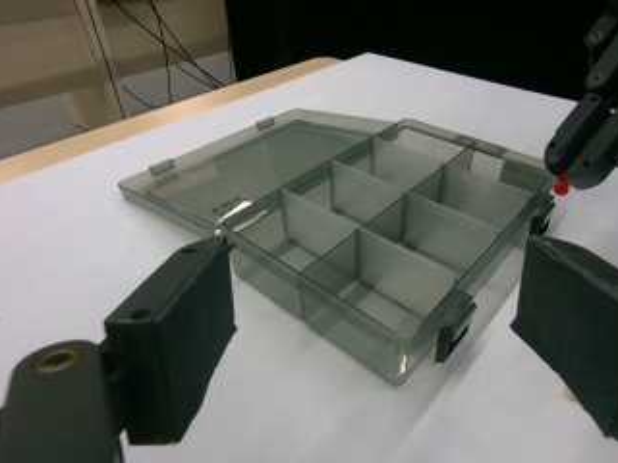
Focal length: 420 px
how far apart pixel (379, 141) and pixel (8, 332)
In mm, please. Just the number. -> 264
Can you measure pixel (58, 182) to pixel (290, 377) (mm)? Just the number. -> 279
How far is pixel (435, 332) from where the picture was taken (mm)? Just the number. -> 190
Report the depth value at pixel (290, 377). In mm, please. Just the number. -> 210
what depth is pixel (250, 112) at
In mm, please. Just the number. -> 476
Estimate how far from the lens pixel (8, 332) is. In mm, please. Just the number. -> 242
Pick the nearer of pixel (141, 66) and pixel (58, 182). -> pixel (58, 182)
How much distance separates the camera from pixel (379, 141) (mm)? Just the number. -> 321
